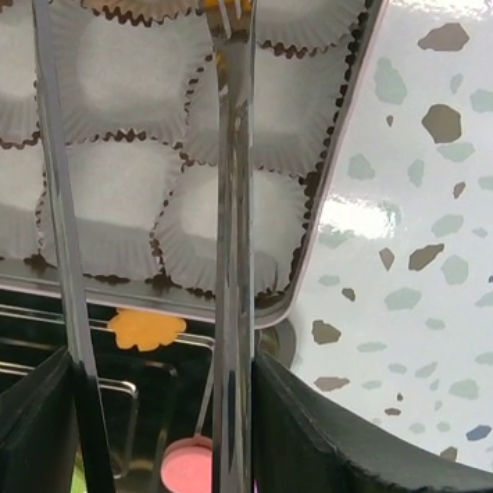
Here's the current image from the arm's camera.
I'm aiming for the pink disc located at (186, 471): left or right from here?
Right
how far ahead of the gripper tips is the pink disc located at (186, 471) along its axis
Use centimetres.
6.4 cm
